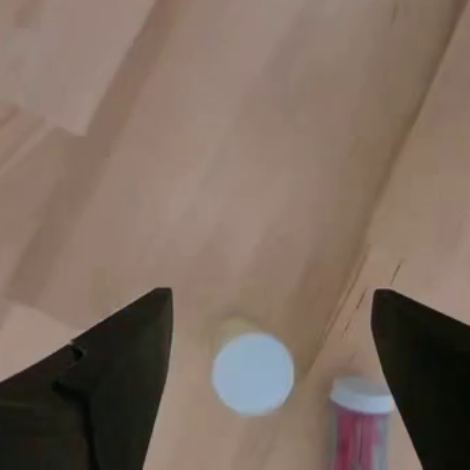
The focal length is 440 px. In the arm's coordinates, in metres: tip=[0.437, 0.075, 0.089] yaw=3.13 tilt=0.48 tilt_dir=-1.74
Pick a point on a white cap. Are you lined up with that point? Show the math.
White cap: at (253, 373)
Where the gripper would land: (243, 291)
Gap right in the image ≈ -0.003 m
Gap up in the image ≈ -0.023 m
Image right, in the arm's axes = (cos(yaw), sin(yaw)) = (cos(3.13), sin(3.13)) = (-1.000, 0.012)
Image up, in the arm's axes = (-sin(yaw), cos(yaw)) = (-0.012, -1.000)
Move = gap right × image right + gap up × image up = -0.003 × (-1.000, 0.012) + (-0.023) × (-0.012, -1.000) = (0.003, 0.023) m
New position = tip + move = (0.437, 0.075) + (0.003, 0.023) = (0.440, 0.098) m
Length of the move = √(0.003² + 0.023²) = 0.023 m
Lined up (within 0.02 m)? 0.023 ≥ 0.02, so no
